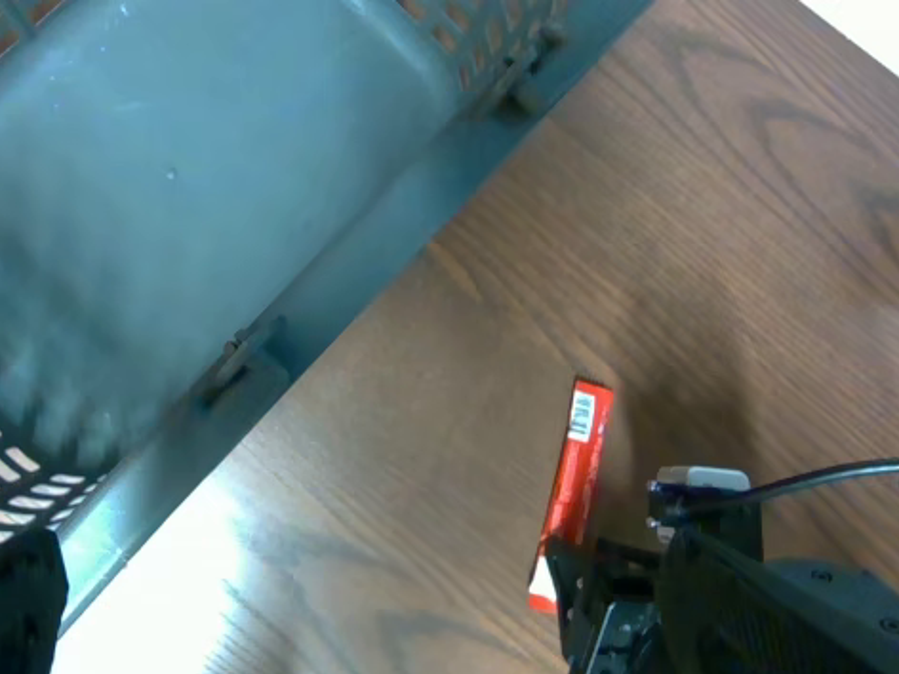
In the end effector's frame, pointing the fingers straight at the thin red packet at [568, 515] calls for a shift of 14.5cm right and 22.2cm down.
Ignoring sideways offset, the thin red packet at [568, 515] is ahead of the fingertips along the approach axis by 26.1cm.
